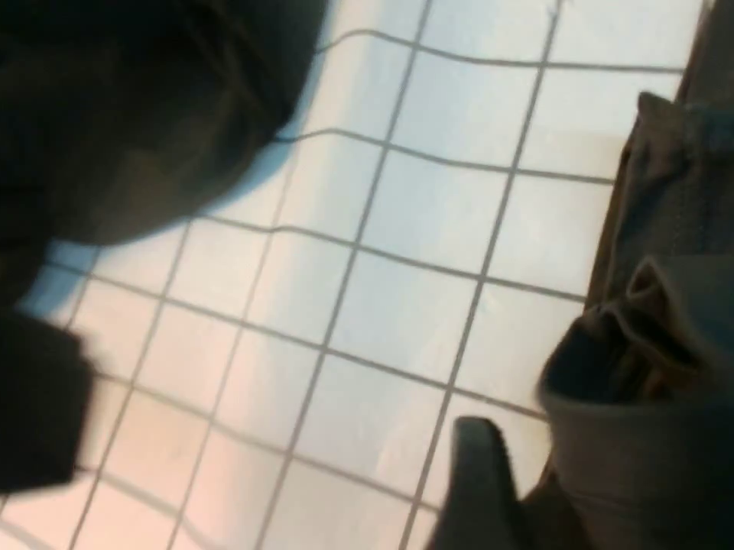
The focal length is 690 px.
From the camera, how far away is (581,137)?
23.6 centimetres

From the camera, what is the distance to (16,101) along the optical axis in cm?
28.7

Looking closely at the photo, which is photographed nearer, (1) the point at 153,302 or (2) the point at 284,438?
(2) the point at 284,438

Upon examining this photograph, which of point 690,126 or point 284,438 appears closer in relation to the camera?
point 690,126

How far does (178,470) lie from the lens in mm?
284

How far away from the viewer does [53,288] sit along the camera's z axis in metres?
0.344

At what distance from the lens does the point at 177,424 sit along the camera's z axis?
11.39 inches

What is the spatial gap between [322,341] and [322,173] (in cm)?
7.1

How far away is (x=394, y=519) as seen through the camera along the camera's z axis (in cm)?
23.8

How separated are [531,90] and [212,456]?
18.6 centimetres

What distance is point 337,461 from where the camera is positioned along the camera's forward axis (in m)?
0.248

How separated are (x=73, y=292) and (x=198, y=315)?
80mm

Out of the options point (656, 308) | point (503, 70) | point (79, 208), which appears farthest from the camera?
point (79, 208)

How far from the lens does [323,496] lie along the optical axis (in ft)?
0.814

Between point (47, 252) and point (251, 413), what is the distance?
13.4 cm

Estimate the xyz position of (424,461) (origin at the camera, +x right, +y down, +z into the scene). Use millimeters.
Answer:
(20, 64, 237)

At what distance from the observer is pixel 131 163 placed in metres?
0.303

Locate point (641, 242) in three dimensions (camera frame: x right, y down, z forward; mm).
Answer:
(87, -10, 220)

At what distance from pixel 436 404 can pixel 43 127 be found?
0.198 meters

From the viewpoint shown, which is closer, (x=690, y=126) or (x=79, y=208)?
(x=690, y=126)

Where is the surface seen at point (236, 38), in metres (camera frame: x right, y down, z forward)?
(-0.053, -0.097, 0.288)

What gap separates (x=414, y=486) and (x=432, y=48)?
16.6 cm

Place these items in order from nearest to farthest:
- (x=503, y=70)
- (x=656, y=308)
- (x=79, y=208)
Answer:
(x=656, y=308)
(x=503, y=70)
(x=79, y=208)
